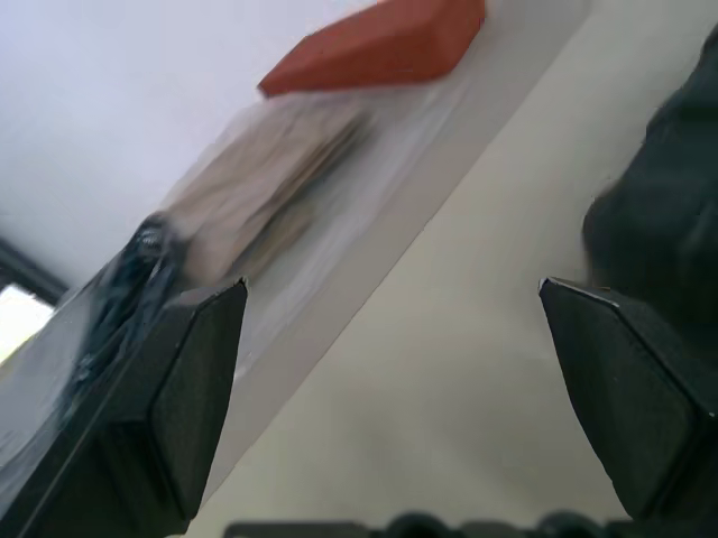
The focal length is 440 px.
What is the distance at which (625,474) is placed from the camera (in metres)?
0.072

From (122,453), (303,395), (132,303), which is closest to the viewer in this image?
(122,453)

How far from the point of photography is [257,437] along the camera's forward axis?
7.98 inches

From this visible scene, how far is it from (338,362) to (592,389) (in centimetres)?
13.6

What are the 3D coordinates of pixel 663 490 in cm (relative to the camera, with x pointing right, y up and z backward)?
(4.4, -3.2, -6.4)

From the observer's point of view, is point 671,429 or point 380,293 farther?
point 380,293

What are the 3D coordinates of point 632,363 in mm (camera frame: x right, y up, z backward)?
(43, -15, -69)

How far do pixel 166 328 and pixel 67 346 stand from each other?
0.253 meters

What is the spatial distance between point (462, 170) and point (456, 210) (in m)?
0.030

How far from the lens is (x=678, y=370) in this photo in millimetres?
62

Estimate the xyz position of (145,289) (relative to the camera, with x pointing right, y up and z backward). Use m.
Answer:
(-0.148, -0.013, -0.305)

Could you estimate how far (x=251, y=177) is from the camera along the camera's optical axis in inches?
13.69

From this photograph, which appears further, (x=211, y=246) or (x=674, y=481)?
(x=211, y=246)

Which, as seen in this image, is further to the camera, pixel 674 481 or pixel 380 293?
pixel 380 293

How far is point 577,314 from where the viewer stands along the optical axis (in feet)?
0.287

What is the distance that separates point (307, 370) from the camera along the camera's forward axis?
0.211 meters

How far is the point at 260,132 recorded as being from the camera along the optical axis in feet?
1.307

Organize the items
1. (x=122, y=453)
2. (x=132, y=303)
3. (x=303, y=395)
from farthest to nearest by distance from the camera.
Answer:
(x=132, y=303)
(x=303, y=395)
(x=122, y=453)

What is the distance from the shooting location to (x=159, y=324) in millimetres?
72

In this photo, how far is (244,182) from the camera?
350 millimetres

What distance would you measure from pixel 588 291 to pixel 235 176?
33.0cm

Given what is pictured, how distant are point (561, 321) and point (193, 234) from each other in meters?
0.304

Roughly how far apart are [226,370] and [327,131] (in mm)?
272
